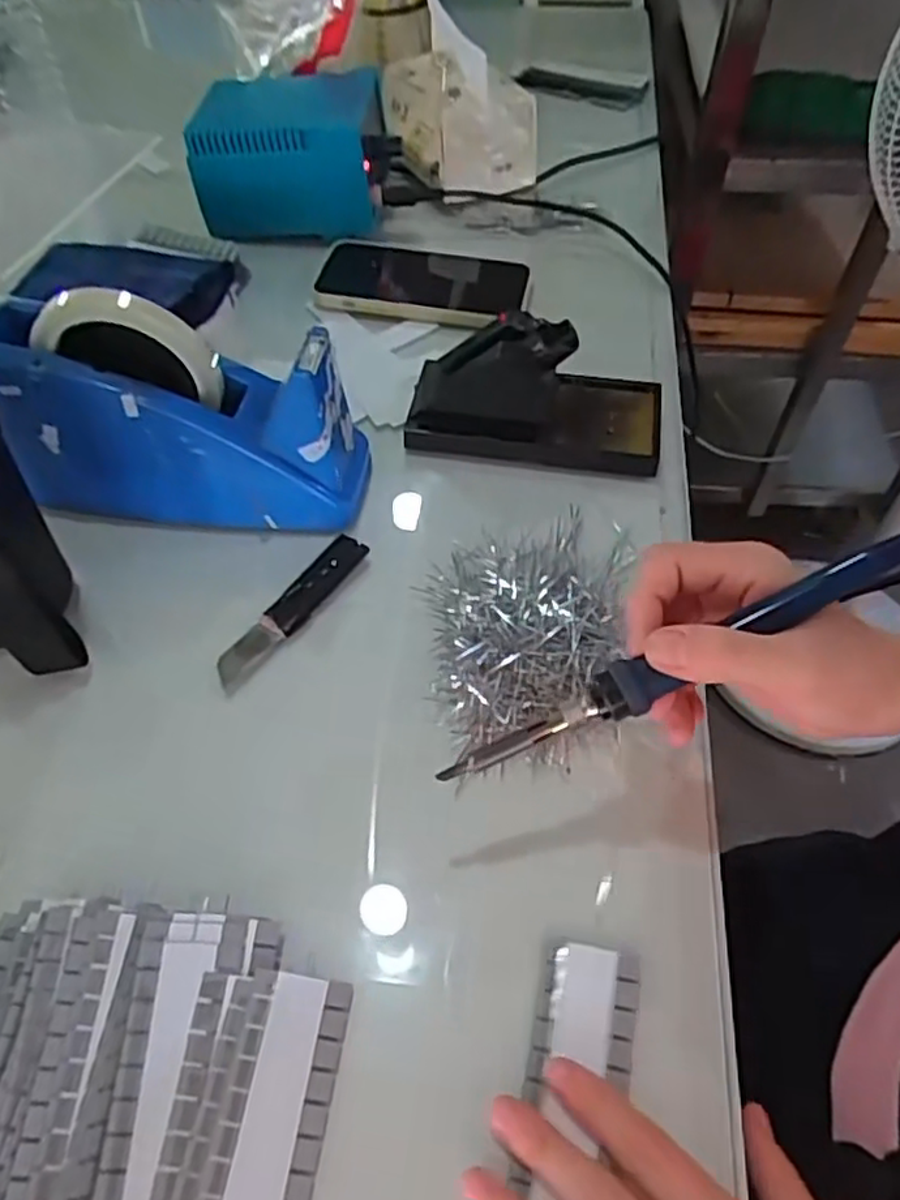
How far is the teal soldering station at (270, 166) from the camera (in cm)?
64.1
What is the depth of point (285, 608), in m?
0.424
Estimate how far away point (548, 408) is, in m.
0.460
